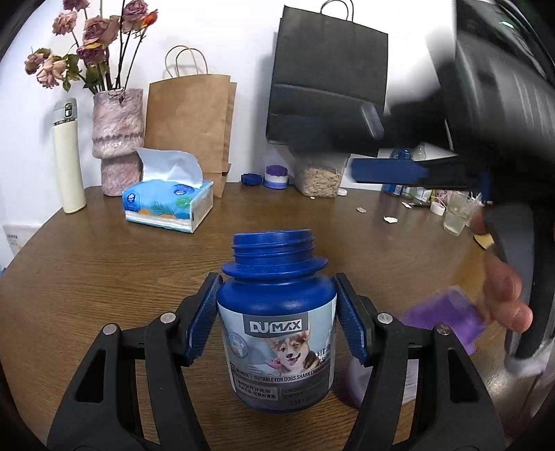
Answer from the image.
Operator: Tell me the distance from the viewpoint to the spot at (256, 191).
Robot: 49.3 cm
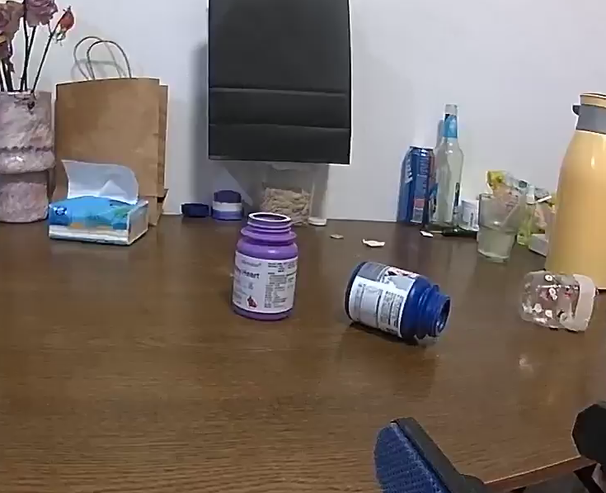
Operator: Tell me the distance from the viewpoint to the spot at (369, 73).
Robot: 100.5 cm
